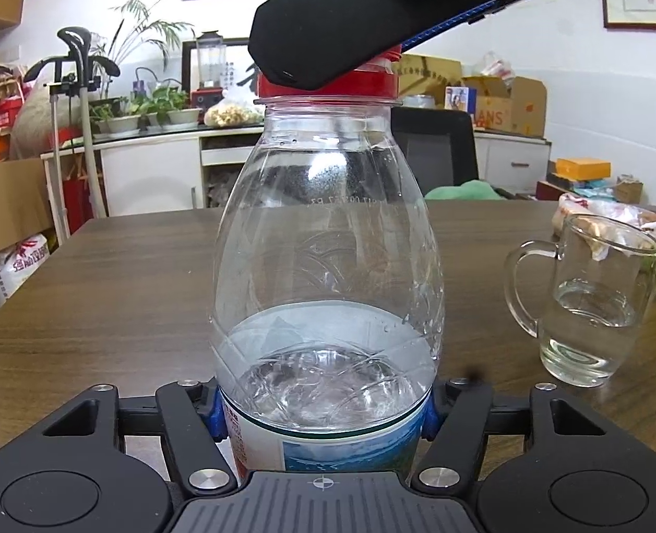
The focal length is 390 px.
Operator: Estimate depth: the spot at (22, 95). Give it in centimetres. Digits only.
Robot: 131.5
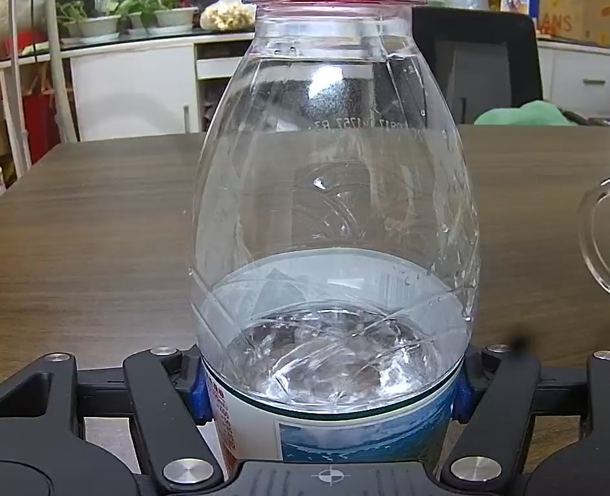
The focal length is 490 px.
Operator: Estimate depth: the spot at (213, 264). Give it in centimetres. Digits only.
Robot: 9.0
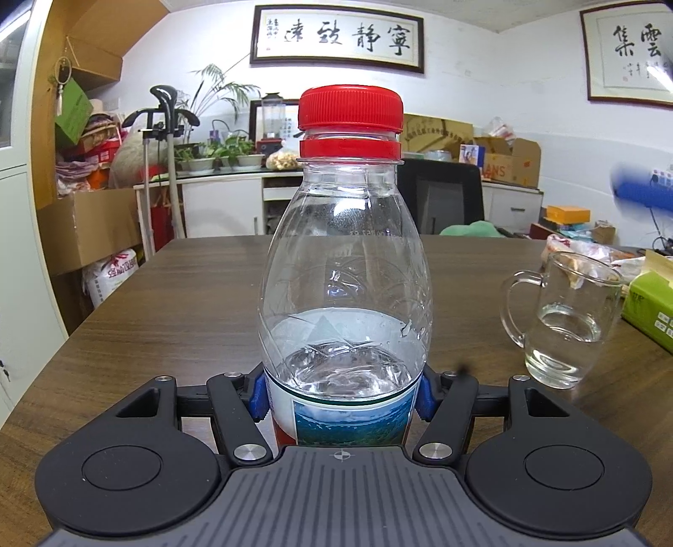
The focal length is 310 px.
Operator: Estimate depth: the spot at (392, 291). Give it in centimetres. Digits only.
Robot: 8.5
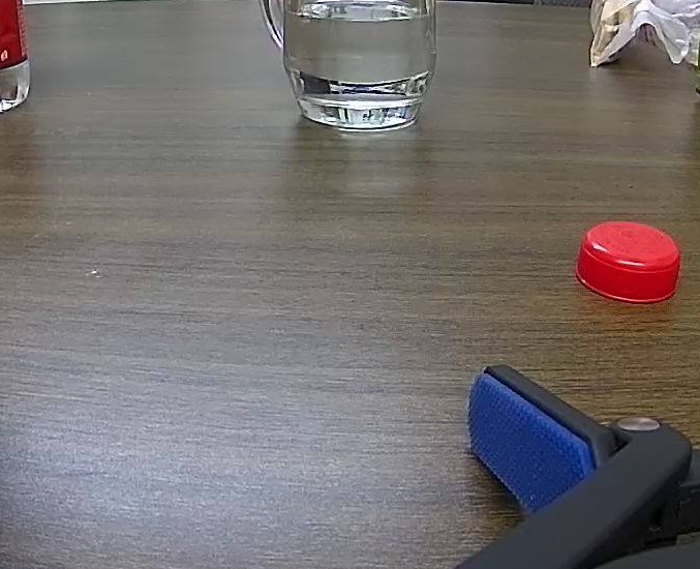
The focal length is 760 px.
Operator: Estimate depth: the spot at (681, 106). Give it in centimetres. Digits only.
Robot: 38.6
